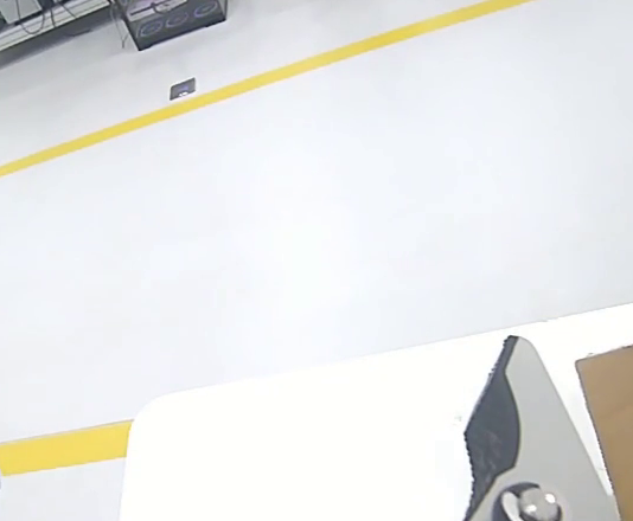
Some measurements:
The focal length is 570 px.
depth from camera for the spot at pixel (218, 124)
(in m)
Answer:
2.17 m
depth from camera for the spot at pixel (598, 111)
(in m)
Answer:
1.76 m
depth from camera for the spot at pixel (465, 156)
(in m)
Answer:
1.75 m
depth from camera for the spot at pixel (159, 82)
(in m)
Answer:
2.51 m
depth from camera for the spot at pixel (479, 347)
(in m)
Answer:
0.62 m
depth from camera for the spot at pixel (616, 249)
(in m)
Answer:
1.43 m
